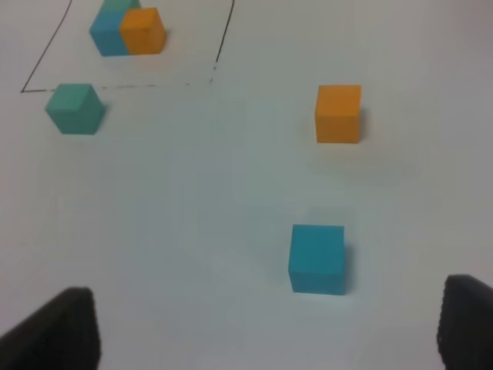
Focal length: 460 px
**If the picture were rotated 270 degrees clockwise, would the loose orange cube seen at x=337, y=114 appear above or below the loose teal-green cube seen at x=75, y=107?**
above

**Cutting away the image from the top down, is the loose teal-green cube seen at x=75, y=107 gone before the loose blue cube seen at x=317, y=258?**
yes

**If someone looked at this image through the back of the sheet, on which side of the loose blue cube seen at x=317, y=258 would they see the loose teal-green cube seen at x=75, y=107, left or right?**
right

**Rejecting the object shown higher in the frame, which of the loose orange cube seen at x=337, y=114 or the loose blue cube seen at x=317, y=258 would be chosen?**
the loose blue cube

